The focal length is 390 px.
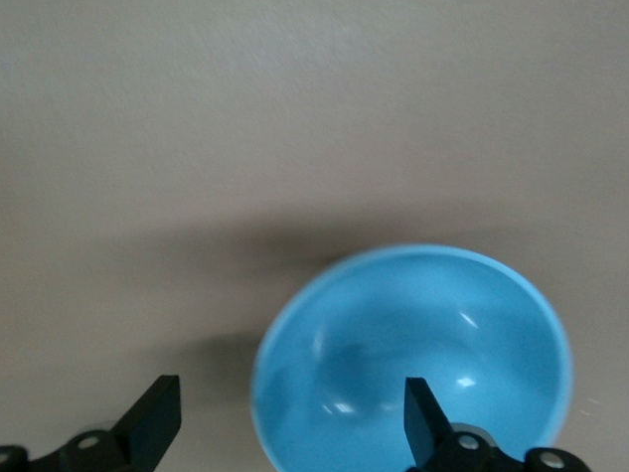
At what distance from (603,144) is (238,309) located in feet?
0.672

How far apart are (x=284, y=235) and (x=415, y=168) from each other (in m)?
0.074

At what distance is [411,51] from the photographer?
17.9 cm

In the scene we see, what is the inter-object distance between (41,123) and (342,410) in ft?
0.669

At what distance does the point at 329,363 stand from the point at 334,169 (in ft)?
0.325

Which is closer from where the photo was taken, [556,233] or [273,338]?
[273,338]

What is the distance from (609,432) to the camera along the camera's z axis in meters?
0.231

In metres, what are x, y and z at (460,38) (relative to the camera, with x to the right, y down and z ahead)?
(0.068, -0.092, 0.178)

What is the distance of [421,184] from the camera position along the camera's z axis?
7.61 inches

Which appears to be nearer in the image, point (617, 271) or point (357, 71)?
point (357, 71)

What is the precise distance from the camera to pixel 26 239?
193 millimetres

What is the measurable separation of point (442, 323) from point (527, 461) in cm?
10.1

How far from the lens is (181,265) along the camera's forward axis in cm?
19.9

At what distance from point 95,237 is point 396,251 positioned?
0.150 m

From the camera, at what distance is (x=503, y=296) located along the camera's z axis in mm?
174

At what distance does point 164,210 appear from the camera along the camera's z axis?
19.2 centimetres

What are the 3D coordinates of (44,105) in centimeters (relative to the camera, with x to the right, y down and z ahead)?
(-12.6, -6.1, 18.0)

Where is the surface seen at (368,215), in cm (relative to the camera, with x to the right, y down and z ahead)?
(2.7, -1.1, 19.6)

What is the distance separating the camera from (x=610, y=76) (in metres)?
0.184

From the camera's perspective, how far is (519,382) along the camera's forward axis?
178 mm
